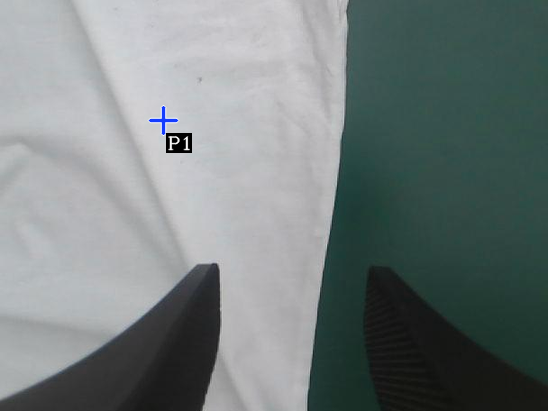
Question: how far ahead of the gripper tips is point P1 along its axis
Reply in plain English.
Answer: Around 15.7 centimeters to go.

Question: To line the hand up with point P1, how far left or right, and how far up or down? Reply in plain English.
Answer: Move the gripper 7.5 centimeters left and 1.3 centimeters up.

